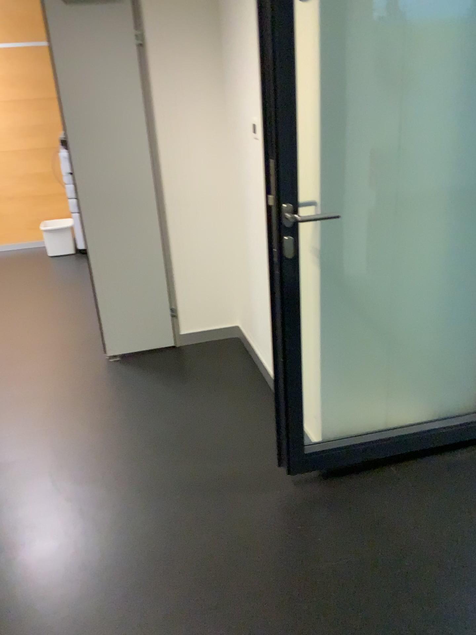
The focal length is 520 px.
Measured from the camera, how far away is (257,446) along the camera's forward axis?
2.25m

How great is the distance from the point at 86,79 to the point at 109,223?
746 millimetres

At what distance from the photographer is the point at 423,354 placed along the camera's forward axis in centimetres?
206

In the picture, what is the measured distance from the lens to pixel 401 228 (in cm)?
185

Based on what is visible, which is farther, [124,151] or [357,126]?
[124,151]

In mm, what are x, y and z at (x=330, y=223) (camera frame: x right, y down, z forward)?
(314, -295, 1771)

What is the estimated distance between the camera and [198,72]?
281 centimetres

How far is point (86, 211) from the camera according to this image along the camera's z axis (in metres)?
2.90

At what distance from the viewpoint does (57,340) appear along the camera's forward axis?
11.6 feet

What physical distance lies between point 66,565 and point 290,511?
0.77 m

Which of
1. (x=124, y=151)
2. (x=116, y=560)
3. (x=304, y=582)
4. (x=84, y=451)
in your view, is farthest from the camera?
(x=124, y=151)

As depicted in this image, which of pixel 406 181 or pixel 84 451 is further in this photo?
pixel 84 451

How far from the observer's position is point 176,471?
2139 millimetres

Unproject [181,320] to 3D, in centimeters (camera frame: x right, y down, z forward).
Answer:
(-35, 6, 332)

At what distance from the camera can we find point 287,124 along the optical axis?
1.51m

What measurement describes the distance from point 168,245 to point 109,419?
3.58 ft

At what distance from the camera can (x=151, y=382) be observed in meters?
2.88

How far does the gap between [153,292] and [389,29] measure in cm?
201

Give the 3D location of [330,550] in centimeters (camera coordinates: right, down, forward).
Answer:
(30, 77, 169)

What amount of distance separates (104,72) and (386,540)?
8.19 ft

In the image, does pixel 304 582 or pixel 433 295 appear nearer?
pixel 304 582

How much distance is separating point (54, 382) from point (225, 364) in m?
0.97

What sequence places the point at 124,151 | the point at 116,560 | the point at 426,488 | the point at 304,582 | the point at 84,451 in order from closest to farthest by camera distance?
the point at 304,582
the point at 116,560
the point at 426,488
the point at 84,451
the point at 124,151
